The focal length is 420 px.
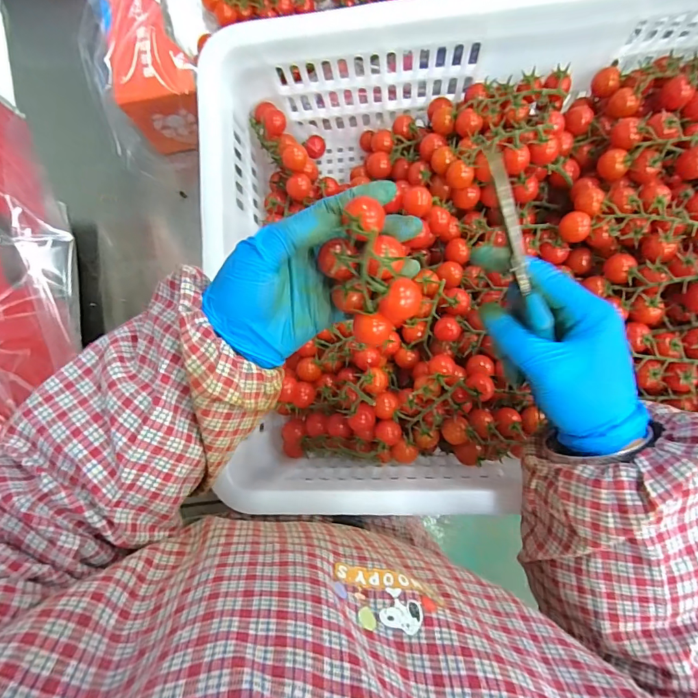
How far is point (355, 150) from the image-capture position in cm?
49.4

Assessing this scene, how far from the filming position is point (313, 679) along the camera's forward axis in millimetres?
151

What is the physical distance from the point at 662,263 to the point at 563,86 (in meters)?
0.18

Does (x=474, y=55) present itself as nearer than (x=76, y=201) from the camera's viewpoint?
Yes

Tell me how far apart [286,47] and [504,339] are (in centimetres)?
31.3

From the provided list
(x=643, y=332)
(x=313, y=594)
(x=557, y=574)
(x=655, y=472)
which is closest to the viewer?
(x=313, y=594)

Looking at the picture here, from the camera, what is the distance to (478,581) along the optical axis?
0.820 feet

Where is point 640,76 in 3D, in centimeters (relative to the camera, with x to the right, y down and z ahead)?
(25.8, -24.2, 37.1)

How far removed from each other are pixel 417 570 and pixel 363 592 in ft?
0.15

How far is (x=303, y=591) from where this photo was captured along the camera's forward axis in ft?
0.62

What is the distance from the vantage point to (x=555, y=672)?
19.3 cm

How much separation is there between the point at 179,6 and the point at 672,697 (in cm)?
76.8

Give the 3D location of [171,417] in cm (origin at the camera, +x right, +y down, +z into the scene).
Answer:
(-10.1, 3.9, 23.7)

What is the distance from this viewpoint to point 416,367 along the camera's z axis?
40.3 centimetres

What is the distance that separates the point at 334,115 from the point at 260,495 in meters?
0.39

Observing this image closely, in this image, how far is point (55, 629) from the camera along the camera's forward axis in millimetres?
164

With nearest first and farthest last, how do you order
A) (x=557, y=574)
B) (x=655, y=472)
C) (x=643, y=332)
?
1. (x=655, y=472)
2. (x=557, y=574)
3. (x=643, y=332)

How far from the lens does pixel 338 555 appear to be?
23.3cm

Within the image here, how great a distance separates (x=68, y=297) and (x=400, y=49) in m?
0.35

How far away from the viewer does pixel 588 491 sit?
0.23 metres

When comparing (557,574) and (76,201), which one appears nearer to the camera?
(557,574)

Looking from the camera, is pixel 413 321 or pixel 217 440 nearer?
pixel 217 440

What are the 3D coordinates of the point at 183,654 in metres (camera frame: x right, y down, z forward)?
(-0.060, 0.111, 0.152)
